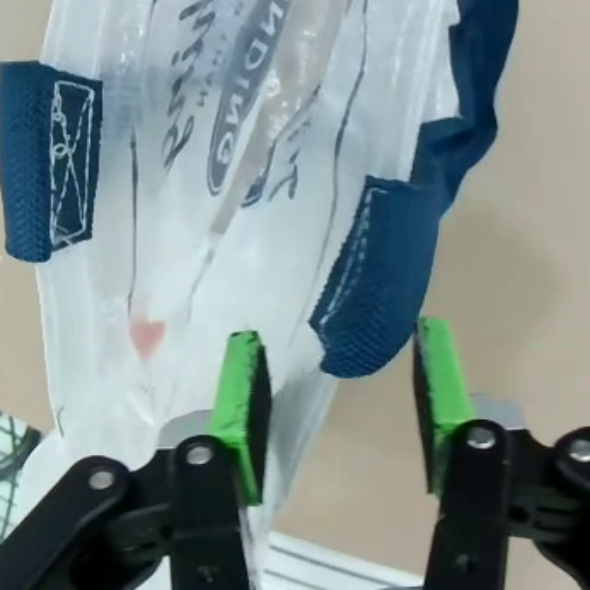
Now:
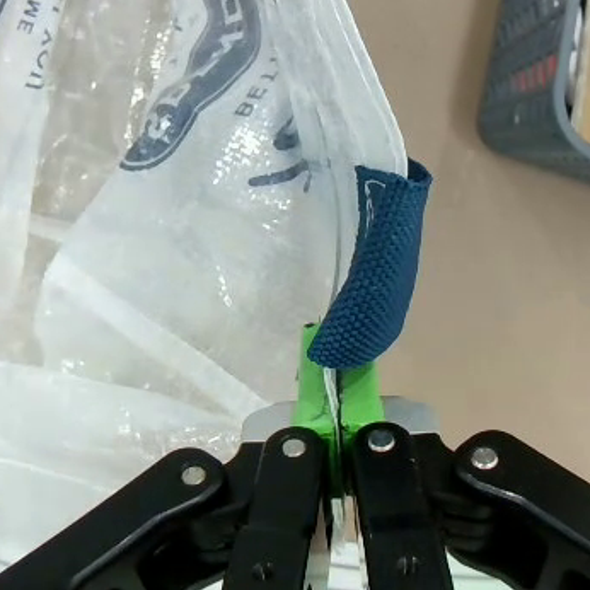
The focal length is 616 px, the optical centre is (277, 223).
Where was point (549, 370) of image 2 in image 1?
[562, 412]
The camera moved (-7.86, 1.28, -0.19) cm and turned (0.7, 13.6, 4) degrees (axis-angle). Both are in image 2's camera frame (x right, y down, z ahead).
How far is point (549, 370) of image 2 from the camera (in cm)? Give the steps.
Match in image 1: (562, 412)
Lens distortion: too large to triangulate
Estimated depth ~ 36.0 cm
